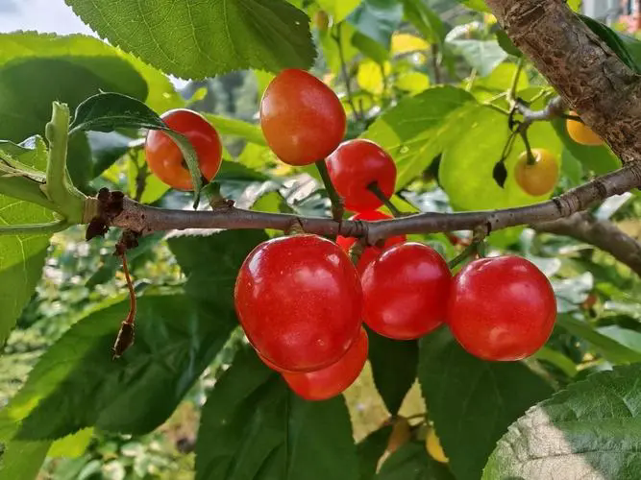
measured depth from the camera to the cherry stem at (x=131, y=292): 173 mm
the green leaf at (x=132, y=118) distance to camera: 165 mm
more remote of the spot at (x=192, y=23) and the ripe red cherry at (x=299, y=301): The spot at (x=192, y=23)
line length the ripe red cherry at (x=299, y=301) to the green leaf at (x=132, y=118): 42 mm
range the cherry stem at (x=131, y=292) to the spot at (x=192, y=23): 59 mm
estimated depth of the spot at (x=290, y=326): 162 mm
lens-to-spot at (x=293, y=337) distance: 162 mm
